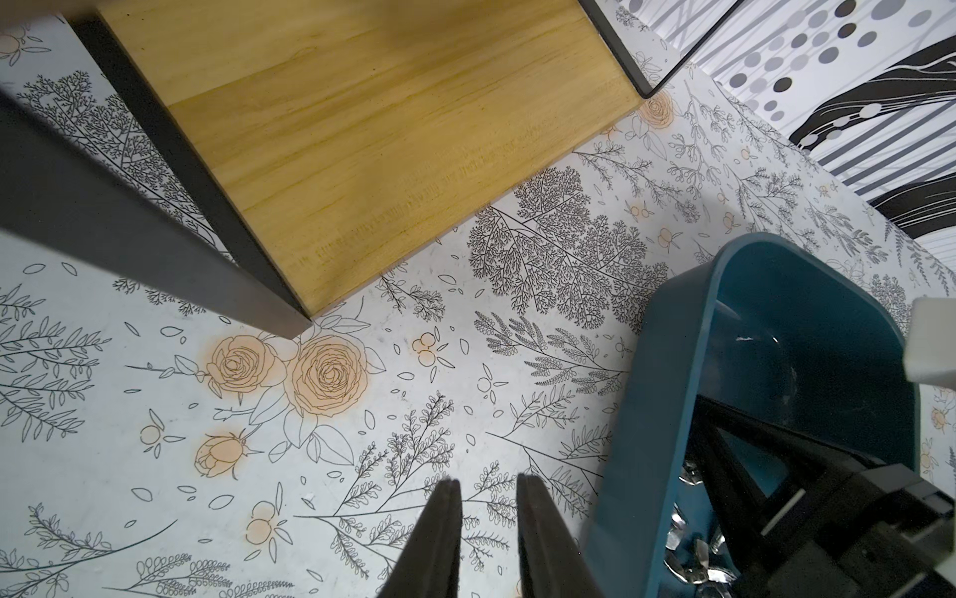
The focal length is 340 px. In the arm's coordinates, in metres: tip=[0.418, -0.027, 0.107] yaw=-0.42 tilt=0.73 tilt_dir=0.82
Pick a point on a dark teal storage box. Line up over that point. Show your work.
Dark teal storage box: pixel (762, 333)
Going straight down, the gripper lands at: (433, 436)
Offset right in the picture: about 0.250 m
Offset up in the picture: about 0.061 m
Picture right, in the arm's axes = (cos(yaw), sin(yaw)) = (cos(-0.42), sin(-0.42)) = (0.913, -0.408)
Picture up, in the arm's axes = (-sin(yaw), cos(yaw)) = (0.408, 0.913)
Move = offset right * picture right + offset up * picture up = 0.250 * (0.913, -0.408) + 0.061 * (0.408, 0.913) = (0.253, -0.046) m
Target = tip + move = (0.418, -0.027) + (0.253, -0.046) = (0.671, -0.073) m
Distance to move = sqrt(0.253^2 + (-0.046)^2) = 0.257 m
Already lined up (within 0.02 m)? 0.257 >= 0.02, so no
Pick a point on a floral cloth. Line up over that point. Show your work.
Floral cloth: pixel (224, 459)
Going straight down, the gripper lands at: (433, 436)
Offset right in the picture: about -0.097 m
Offset up in the picture: about -0.005 m
Picture right, in the arm's axes = (cos(yaw), sin(yaw)) = (cos(-0.42), sin(-0.42)) = (0.913, -0.408)
Picture up, in the arm's axes = (-sin(yaw), cos(yaw)) = (0.408, 0.913)
Move = offset right * picture right + offset up * picture up = -0.097 * (0.913, -0.408) + (-0.005) * (0.408, 0.913) = (-0.091, 0.035) m
Target = tip + move = (0.418, -0.027) + (-0.091, 0.035) = (0.327, 0.008) m
Distance to move = sqrt((-0.091)^2 + 0.035^2) = 0.097 m
Already lined up (within 0.02 m)? 0.097 >= 0.02, so no
